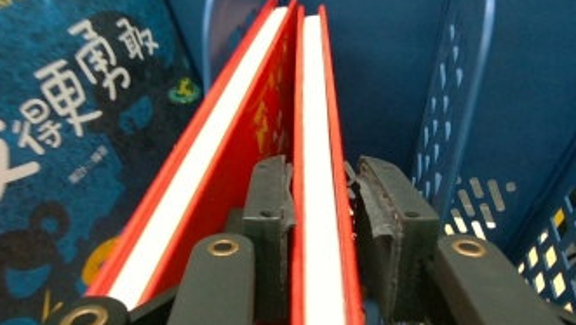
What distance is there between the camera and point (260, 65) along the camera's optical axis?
13.2cm

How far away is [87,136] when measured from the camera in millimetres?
162

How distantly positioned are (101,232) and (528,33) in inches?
8.49

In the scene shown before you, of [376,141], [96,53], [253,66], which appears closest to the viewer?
[253,66]

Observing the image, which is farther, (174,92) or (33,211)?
(174,92)

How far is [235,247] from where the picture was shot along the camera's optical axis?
0.221ft

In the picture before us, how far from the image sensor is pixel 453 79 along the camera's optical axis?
0.451ft

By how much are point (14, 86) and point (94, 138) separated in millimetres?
38

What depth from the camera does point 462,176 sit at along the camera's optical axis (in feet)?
0.79

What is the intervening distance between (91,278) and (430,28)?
195mm

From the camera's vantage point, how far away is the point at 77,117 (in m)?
0.16

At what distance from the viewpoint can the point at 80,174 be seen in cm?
16.0

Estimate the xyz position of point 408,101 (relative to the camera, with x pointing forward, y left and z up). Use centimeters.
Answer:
(21.1, -6.7, 3.4)

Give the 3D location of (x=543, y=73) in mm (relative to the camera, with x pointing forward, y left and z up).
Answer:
(183, -125, 44)

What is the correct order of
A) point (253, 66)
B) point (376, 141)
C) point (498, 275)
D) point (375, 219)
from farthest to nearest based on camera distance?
point (376, 141), point (253, 66), point (375, 219), point (498, 275)

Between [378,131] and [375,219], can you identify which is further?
[378,131]

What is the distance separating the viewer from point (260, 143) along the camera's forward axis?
13.4 cm

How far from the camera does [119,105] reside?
0.18 metres

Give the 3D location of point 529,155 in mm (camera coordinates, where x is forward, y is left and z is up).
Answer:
(217, -140, 4)

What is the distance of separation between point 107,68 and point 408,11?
14.2 cm

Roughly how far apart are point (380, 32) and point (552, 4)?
7.4cm

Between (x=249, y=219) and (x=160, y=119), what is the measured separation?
0.15 meters
